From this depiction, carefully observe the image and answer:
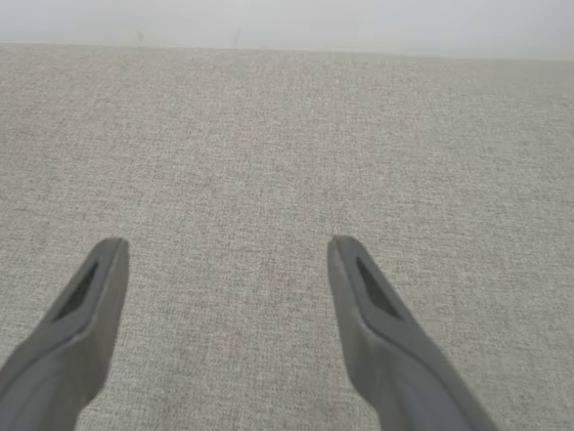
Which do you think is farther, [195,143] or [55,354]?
[195,143]

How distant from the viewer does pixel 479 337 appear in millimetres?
192

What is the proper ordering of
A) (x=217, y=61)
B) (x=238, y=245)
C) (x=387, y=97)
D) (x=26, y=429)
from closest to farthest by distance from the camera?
(x=26, y=429) < (x=238, y=245) < (x=387, y=97) < (x=217, y=61)

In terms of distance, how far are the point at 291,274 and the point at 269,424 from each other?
59mm

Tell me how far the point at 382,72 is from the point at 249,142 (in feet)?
0.406

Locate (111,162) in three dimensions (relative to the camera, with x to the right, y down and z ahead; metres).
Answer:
(-0.089, -0.027, 0.246)

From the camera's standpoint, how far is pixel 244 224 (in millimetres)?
220

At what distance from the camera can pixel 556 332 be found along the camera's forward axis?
0.643 ft

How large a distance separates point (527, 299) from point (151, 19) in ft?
1.434

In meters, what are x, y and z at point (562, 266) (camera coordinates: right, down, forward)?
(0.113, 0.021, 0.217)

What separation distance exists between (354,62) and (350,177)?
0.432 ft

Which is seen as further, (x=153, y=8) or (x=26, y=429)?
(x=153, y=8)

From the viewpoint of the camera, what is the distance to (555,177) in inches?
10.11

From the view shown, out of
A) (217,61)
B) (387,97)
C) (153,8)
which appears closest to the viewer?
(387,97)

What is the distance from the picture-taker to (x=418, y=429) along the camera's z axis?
71mm

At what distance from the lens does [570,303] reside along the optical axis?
20.5cm

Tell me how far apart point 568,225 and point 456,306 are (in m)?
0.075

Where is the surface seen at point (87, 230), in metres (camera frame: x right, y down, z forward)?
(-0.088, 0.007, 0.214)

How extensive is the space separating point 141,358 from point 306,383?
0.192 feet

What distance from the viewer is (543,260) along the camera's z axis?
0.717ft

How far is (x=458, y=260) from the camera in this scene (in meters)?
0.216

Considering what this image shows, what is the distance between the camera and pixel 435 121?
287 millimetres

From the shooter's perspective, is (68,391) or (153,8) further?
(153,8)
